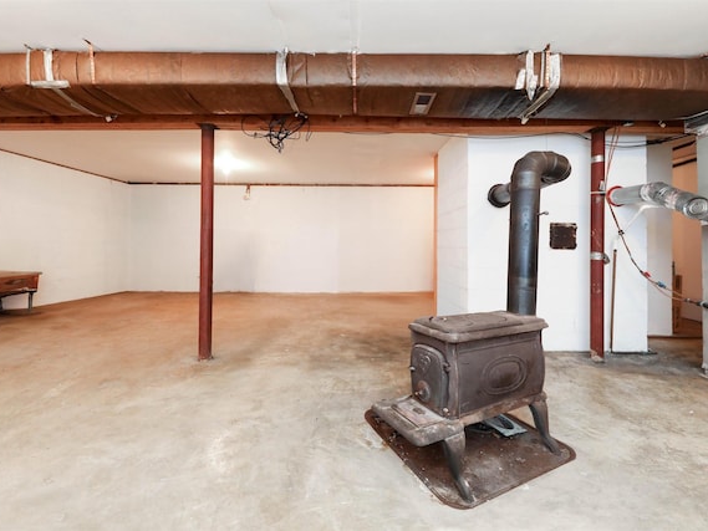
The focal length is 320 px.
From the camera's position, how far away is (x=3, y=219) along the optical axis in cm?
522

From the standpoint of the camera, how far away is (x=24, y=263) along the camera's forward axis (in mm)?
5576

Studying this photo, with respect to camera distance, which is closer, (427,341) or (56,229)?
(427,341)

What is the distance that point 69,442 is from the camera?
192cm

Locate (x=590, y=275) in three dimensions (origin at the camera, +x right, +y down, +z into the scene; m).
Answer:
(2.53, 0.11, 3.39)

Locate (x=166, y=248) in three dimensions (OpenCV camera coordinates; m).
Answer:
(-4.43, -0.41, 7.69)

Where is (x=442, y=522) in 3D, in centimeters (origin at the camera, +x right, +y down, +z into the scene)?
(37, 107, 134)

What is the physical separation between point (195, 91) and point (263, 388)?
2.34 metres

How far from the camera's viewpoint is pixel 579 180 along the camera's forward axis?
3485 millimetres

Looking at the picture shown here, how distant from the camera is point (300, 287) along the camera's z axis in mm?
7610

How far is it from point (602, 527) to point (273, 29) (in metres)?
3.16

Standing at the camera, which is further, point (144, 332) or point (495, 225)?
point (144, 332)

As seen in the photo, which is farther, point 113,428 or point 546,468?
point 113,428

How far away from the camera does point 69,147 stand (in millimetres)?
4931

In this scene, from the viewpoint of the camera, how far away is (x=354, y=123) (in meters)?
3.27

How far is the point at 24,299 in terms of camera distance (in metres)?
5.54

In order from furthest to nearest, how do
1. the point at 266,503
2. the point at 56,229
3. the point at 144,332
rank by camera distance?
1. the point at 56,229
2. the point at 144,332
3. the point at 266,503

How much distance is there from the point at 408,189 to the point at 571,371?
5.34 metres

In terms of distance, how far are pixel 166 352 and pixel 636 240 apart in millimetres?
5154

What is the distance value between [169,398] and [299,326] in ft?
7.31

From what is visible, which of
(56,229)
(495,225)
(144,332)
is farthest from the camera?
(56,229)

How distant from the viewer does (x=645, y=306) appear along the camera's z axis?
3.42m

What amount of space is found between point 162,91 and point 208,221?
1221 millimetres
